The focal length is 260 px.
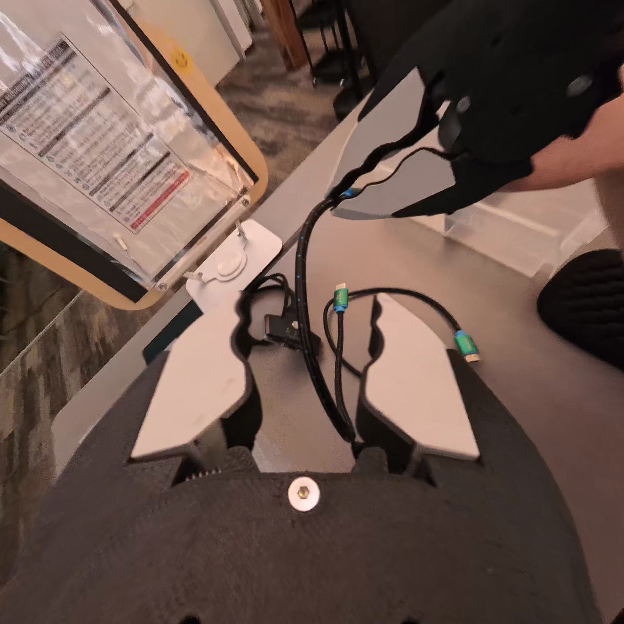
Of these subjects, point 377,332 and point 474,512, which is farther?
point 377,332

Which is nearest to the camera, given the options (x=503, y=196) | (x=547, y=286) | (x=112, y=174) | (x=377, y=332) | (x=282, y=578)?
(x=282, y=578)

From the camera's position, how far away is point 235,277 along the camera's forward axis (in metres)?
0.56

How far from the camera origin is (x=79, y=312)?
2.29 meters

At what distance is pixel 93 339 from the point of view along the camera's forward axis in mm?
2026

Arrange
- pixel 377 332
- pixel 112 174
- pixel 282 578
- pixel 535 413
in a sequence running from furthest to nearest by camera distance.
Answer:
pixel 112 174 → pixel 535 413 → pixel 377 332 → pixel 282 578

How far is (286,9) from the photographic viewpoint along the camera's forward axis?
2.16m

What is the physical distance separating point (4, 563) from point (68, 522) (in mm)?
2529

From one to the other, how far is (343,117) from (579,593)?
7.516ft

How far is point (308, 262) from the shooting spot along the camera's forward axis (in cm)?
50.8

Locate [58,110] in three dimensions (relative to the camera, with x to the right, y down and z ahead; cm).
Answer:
(-29.9, -23.8, 30.8)

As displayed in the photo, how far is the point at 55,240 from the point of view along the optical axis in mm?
353

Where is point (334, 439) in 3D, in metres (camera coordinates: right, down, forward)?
(0.031, 0.173, 0.355)

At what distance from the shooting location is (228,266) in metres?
0.58

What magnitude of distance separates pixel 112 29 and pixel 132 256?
0.866 feet

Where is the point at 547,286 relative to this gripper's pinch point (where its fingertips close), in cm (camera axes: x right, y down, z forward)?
(29.1, -2.2, 17.9)

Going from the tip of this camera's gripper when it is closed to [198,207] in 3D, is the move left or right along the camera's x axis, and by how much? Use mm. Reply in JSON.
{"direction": "left", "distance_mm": 178}

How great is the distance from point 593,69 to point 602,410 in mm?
316

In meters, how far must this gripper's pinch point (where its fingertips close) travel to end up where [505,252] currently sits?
0.33

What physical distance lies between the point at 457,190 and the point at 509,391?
26.7 cm

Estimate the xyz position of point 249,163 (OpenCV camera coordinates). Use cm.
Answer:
(-10.1, -24.1, 42.4)

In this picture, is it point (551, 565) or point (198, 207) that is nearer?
point (551, 565)

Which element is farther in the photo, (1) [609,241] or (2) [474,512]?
(1) [609,241]

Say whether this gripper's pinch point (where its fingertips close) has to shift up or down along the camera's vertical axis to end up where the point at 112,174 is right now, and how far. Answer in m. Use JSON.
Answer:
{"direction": "up", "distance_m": 0.177}

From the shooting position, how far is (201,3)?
111.19 inches

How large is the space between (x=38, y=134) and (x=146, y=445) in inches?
17.57

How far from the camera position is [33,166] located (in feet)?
1.04
